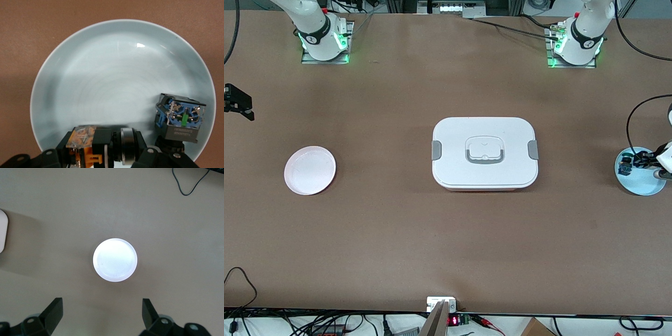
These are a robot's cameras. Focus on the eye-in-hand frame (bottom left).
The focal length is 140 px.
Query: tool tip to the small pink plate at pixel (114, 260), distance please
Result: About 41.4 centimetres.
